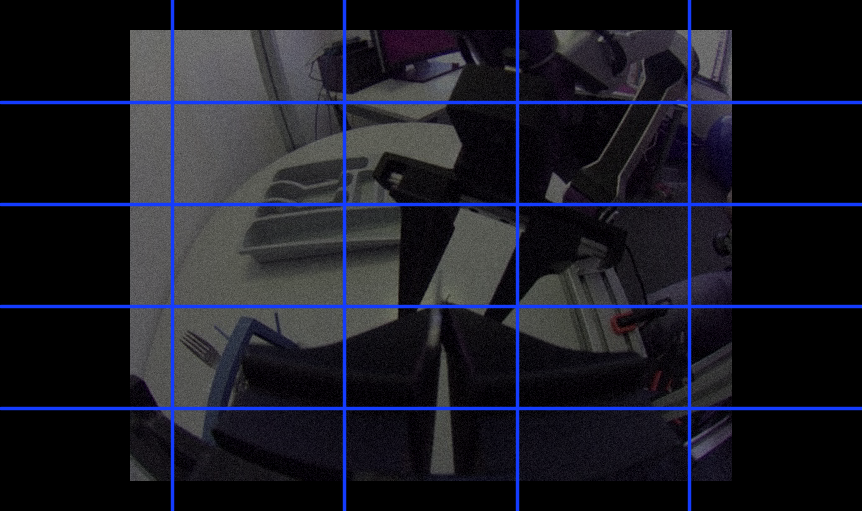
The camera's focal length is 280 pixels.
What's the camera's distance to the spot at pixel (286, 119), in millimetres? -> 754
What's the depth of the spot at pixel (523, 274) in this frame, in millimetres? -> 141
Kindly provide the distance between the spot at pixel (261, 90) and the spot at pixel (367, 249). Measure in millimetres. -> 949
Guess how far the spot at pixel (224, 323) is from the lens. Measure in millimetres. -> 434
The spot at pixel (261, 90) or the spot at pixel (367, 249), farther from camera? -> spot at pixel (261, 90)
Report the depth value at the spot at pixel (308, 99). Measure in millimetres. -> 1263
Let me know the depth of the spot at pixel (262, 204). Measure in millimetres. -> 557
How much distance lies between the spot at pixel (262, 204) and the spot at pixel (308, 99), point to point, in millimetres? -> 1046
